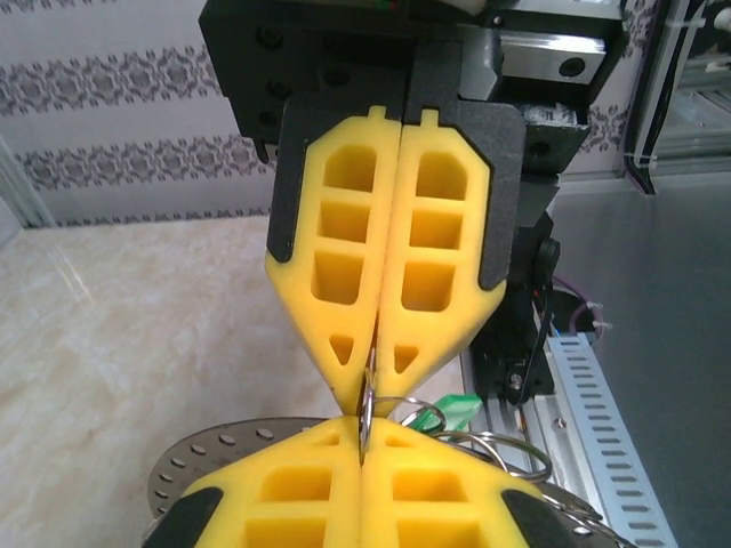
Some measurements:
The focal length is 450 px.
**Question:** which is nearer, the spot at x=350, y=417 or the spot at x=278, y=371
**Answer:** the spot at x=350, y=417

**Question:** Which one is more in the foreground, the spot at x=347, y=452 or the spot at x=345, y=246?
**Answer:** the spot at x=347, y=452

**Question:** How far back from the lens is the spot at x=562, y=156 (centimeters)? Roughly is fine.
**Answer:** about 13 centimetres

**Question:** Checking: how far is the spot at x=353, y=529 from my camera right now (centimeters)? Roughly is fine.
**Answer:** about 6 centimetres

